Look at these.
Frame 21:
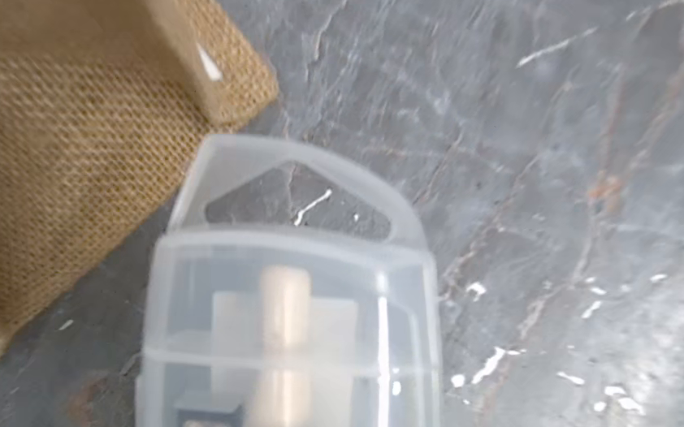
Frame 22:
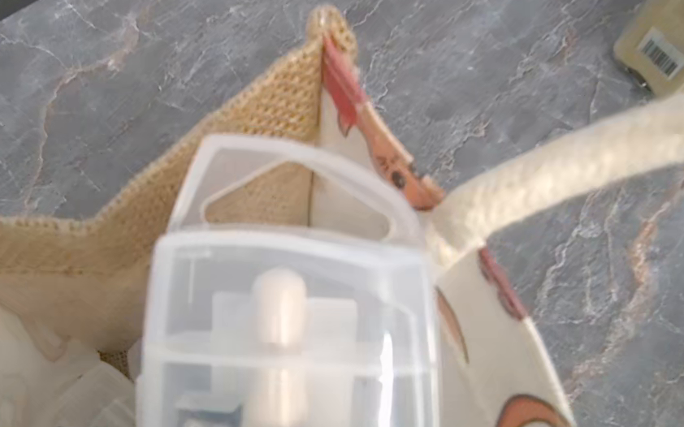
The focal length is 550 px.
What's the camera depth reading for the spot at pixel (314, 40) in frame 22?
12.7 centimeters

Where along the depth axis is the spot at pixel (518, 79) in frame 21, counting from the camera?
18.8 centimeters

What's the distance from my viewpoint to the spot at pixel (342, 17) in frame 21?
19.0 centimeters

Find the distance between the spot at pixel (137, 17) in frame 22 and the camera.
32.0 centimeters

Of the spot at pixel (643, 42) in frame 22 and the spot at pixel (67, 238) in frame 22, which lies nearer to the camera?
the spot at pixel (67, 238) in frame 22

